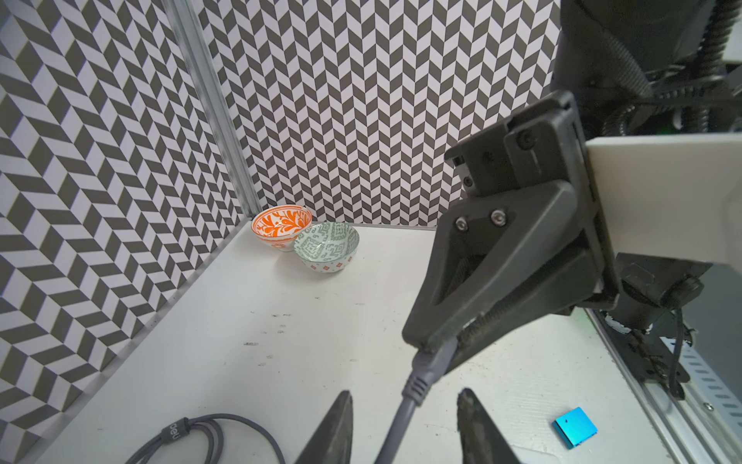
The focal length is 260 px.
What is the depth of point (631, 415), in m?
0.315
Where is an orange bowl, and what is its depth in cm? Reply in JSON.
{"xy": [276, 226], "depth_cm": 54.6}
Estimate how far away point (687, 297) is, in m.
0.298
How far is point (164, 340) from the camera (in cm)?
37.7
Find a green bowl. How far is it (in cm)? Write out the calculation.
Position in the image: (325, 245)
Endpoints: (294, 246), (356, 248)
Size in pixels = sqrt((356 - 294)**2 + (248 - 246)**2) = 62 px
Real size ~ 11.5 cm
Distance from the camera = focal length * real size / size in pixels = 260 * 11.5 / 62 = 48.2 cm
